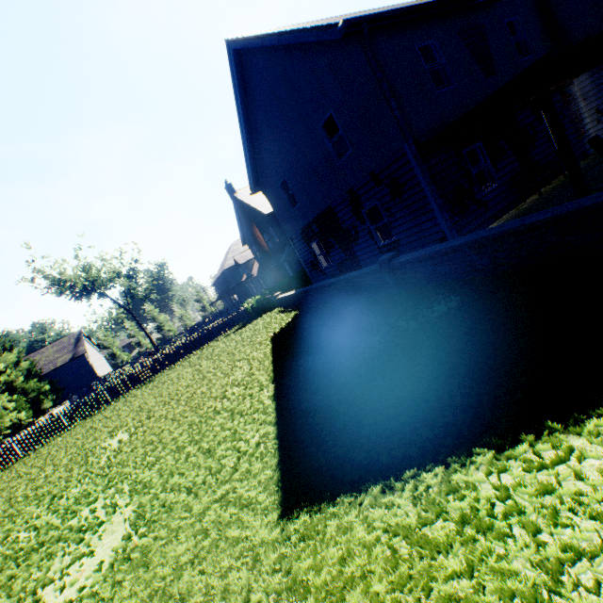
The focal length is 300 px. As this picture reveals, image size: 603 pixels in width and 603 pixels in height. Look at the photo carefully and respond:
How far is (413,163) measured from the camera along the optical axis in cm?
895

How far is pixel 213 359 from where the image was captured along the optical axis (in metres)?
13.9

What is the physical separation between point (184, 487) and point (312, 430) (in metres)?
2.13

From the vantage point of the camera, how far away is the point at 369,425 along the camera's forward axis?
3541mm

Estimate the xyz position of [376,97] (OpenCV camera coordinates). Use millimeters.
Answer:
(2199, -5989, 8852)

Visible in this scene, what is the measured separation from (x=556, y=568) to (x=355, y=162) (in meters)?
11.2

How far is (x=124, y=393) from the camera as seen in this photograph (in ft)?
66.5

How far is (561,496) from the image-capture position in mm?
1868

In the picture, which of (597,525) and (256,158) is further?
(256,158)

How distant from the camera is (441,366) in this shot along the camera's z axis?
3.87 meters

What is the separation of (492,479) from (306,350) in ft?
18.2

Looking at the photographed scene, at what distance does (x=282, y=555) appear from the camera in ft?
8.11

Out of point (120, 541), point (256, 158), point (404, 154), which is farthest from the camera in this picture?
point (256, 158)

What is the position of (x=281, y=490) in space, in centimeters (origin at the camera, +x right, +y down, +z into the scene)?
(-22, 206, 328)

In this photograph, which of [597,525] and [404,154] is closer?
[597,525]

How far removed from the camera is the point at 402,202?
998cm

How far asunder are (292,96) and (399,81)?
14.8 ft

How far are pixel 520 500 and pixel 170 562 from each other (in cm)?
335

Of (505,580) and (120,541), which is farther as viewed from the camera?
(120,541)

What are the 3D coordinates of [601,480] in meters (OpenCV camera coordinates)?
(1.82, 1.08, 1.83)

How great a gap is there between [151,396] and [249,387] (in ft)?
28.5

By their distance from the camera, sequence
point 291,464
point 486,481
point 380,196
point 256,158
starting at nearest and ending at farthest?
point 486,481
point 291,464
point 380,196
point 256,158

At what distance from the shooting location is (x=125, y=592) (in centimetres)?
302
